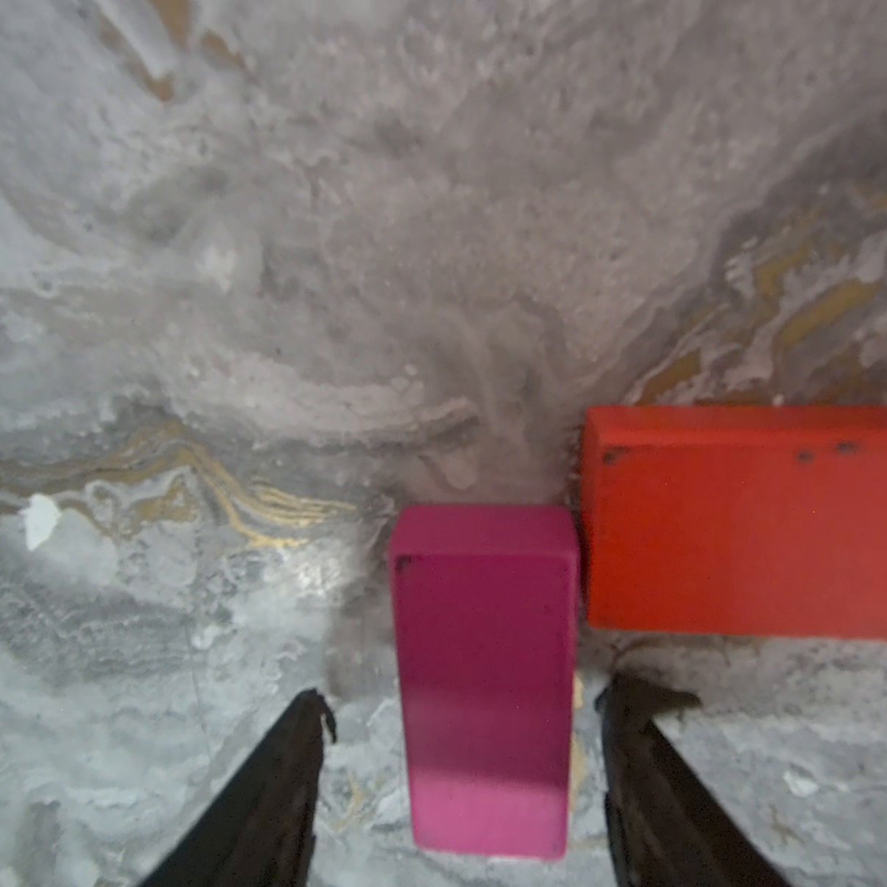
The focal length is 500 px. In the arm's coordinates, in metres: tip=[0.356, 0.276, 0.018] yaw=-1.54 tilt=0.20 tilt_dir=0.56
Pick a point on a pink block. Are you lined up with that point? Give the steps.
Pink block: at (482, 562)
Going straight down, the gripper lands at: (469, 721)
Offset right in the picture ≈ 0.003 m
Offset up in the picture ≈ 0.039 m
Picture right, in the arm's axes = (cos(yaw), sin(yaw)) = (cos(-1.54), sin(-1.54)) = (0.031, -1.000)
Picture up, in the arm's axes = (-sin(yaw), cos(yaw)) = (1.000, 0.031)
Move = offset right × picture right + offset up × picture up = 0.003 × (0.031, -1.000) + 0.039 × (1.000, 0.031) = (0.039, -0.002) m
Target = tip + move = (0.356, 0.276) + (0.039, -0.002) = (0.395, 0.274) m
Length of the move = √(0.039² + (-0.002)²) = 0.039 m
Lined up (within 0.02 m)? 0.039 ≥ 0.02, so no
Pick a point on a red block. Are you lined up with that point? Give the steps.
Red block: at (802, 522)
Going straight down, the gripper lands at: (469, 721)
Offset right in the picture ≈ 0.045 m
Offset up in the picture ≈ 0.047 m
Picture right, in the arm's axes = (cos(yaw), sin(yaw)) = (cos(-1.54), sin(-1.54)) = (0.031, -1.000)
Picture up, in the arm's axes = (-sin(yaw), cos(yaw)) = (1.000, 0.031)
Move = offset right × picture right + offset up × picture up = 0.045 × (0.031, -1.000) + 0.047 × (1.000, 0.031) = (0.048, -0.044) m
Target = tip + move = (0.356, 0.276) + (0.048, -0.044) = (0.404, 0.232) m
Length of the move = √(0.048² + (-0.044)²) = 0.065 m
Lined up (within 0.02 m)? 0.065 ≥ 0.02, so no
